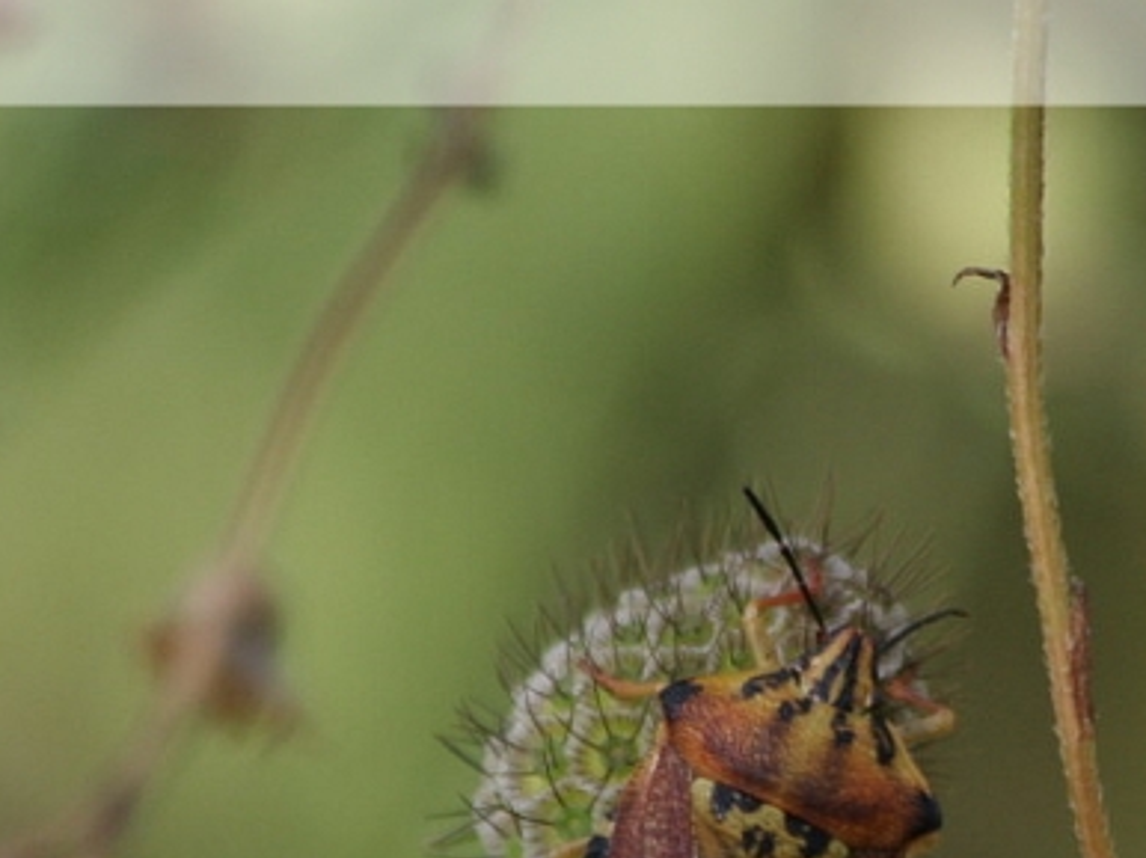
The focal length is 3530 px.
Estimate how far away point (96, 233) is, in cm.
12.9
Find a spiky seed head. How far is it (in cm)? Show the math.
Position in the image: (619, 719)
Endpoints: (479, 835), (826, 547)
Size in the image = √((826 − 479)² + (835 − 547)²) = 451 px
Actual size ≈ 1.2 cm
Depth = focal length × actual size ÷ size in the image = 3530 × 1.2 ÷ 451 = 9.4 cm
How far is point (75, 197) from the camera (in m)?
0.128
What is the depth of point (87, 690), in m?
0.136
